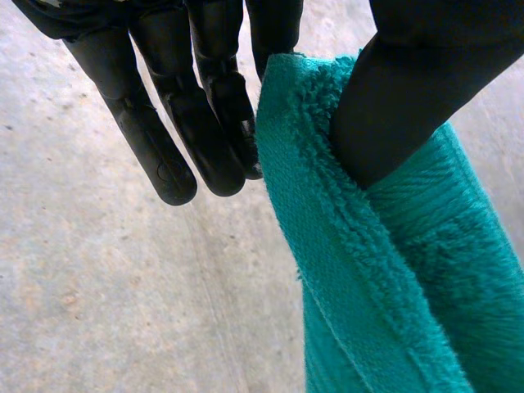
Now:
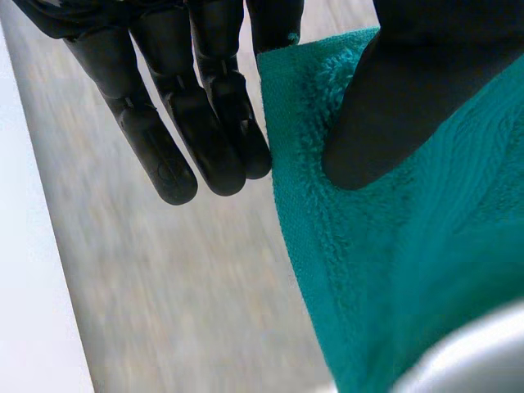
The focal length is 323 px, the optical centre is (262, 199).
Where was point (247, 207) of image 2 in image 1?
[70, 366]
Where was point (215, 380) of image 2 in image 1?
out of view
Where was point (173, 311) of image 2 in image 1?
out of view
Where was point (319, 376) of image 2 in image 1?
out of view
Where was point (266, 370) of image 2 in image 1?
out of view
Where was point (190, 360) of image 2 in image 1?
out of view
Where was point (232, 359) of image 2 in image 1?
out of view
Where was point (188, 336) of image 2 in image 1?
out of view
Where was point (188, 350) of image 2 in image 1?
out of view
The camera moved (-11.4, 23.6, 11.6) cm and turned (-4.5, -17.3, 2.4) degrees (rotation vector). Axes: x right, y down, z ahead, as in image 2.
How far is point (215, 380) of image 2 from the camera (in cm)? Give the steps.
Match in image 1: out of view, so can't triangulate
Depth ≈ 48.5 cm
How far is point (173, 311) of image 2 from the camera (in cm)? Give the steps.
Match in image 1: out of view, so can't triangulate
Depth ≈ 48.9 cm
